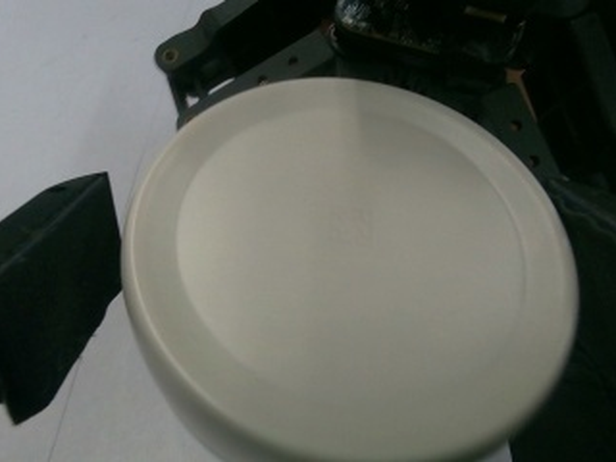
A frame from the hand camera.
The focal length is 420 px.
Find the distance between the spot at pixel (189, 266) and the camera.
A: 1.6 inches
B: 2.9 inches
B
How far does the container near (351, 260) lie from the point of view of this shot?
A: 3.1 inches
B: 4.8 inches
A
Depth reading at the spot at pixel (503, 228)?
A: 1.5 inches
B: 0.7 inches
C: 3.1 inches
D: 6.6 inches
C
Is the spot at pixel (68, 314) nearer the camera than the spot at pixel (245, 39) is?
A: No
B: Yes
B
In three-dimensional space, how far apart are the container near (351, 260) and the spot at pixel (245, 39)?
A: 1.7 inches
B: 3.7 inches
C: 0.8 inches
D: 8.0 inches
B
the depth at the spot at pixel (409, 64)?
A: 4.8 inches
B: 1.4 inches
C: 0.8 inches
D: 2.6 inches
A
